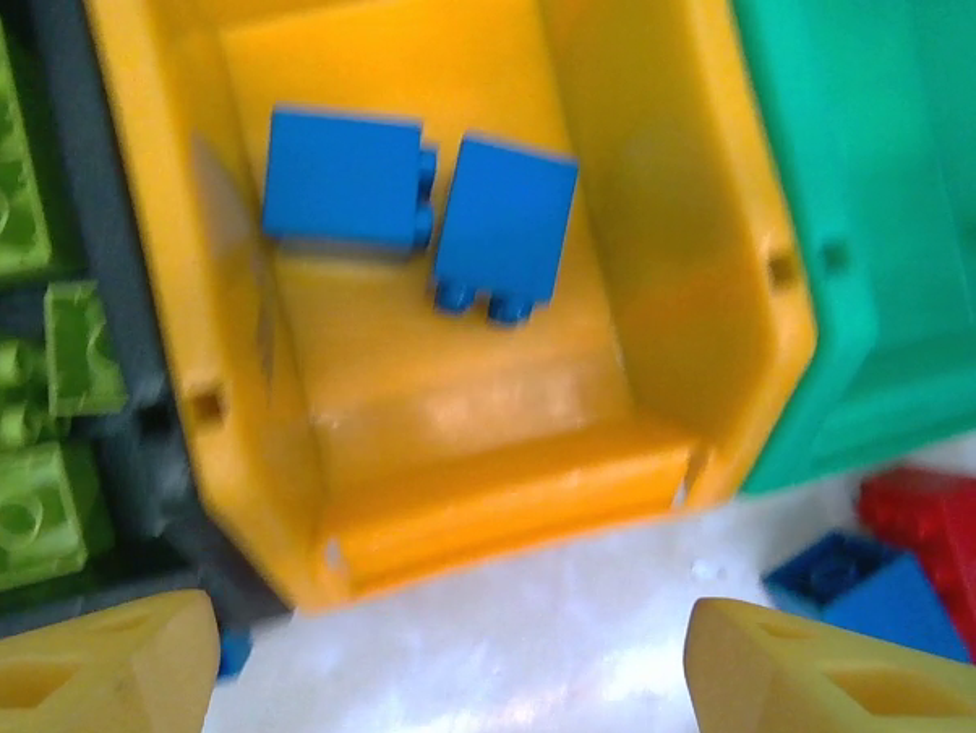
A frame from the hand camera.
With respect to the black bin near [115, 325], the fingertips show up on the right side of the frame.
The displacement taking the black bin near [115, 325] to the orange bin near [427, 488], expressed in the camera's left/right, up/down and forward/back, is 2 in right, 1 in down and 2 in forward.
